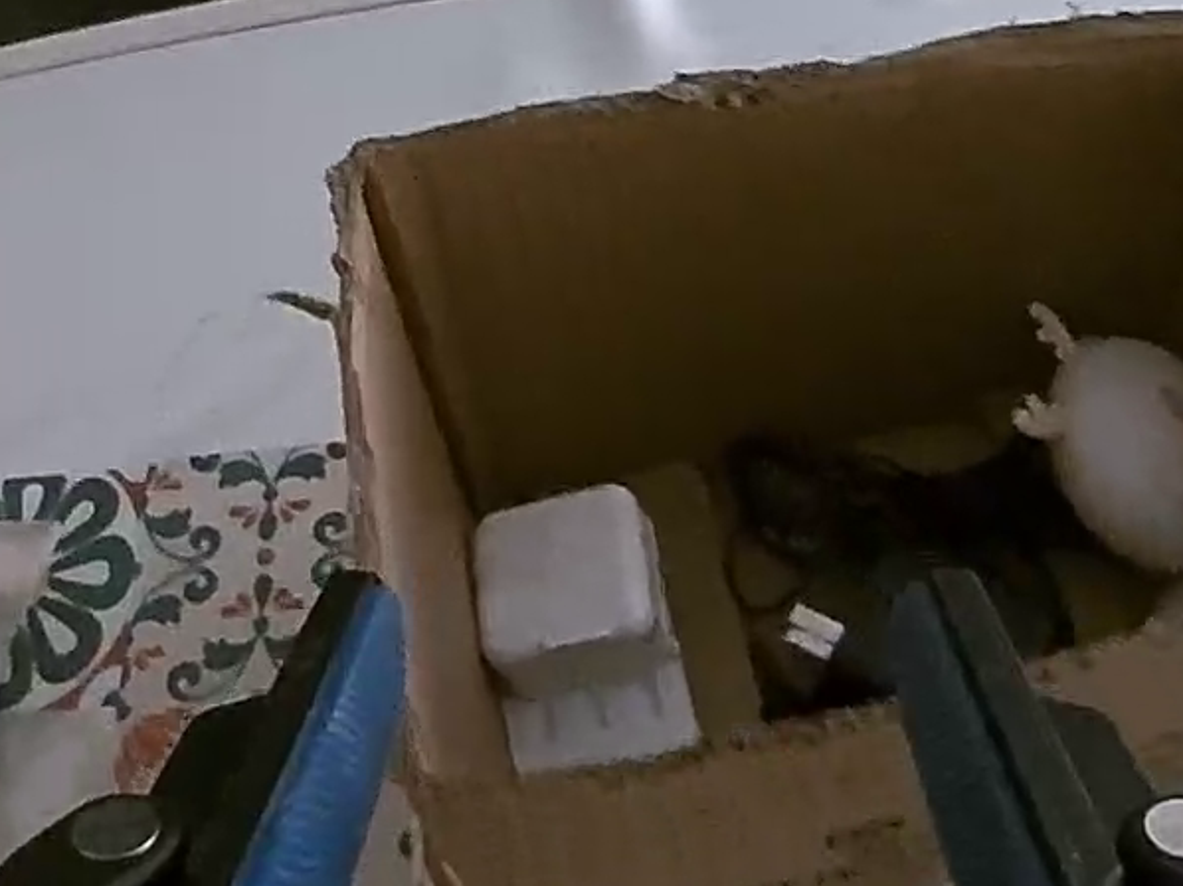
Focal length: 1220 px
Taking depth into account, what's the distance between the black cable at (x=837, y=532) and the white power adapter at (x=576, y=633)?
0.087 m
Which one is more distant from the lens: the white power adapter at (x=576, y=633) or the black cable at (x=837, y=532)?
the black cable
